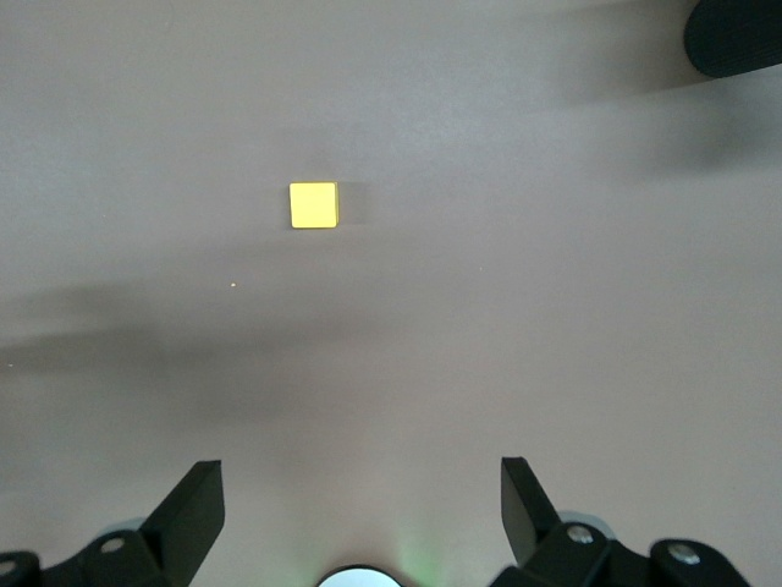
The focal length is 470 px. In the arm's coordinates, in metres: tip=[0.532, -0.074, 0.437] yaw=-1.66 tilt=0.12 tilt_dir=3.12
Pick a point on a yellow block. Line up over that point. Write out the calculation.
Yellow block: pixel (313, 201)
Going straight down, the gripper lands at: (378, 259)
Gap right in the picture ≈ -0.070 m
Gap up in the picture ≈ 0.075 m
Picture right, in the arm's axes = (cos(yaw), sin(yaw)) = (cos(-1.66), sin(-1.66)) = (-0.089, -0.996)
Picture up, in the arm's axes = (-sin(yaw), cos(yaw)) = (0.996, -0.089)
Move = gap right × picture right + gap up × picture up = -0.070 × (-0.089, -0.996) + 0.075 × (0.996, -0.089) = (0.081, 0.063) m
New position = tip + move = (0.532, -0.074) + (0.081, 0.063) = (0.613, -0.011) m
Distance to move = √(0.081² + 0.063²) = 0.103 m
Lined up before moving (within 0.02 m)? 0.103 ≥ 0.02, so no
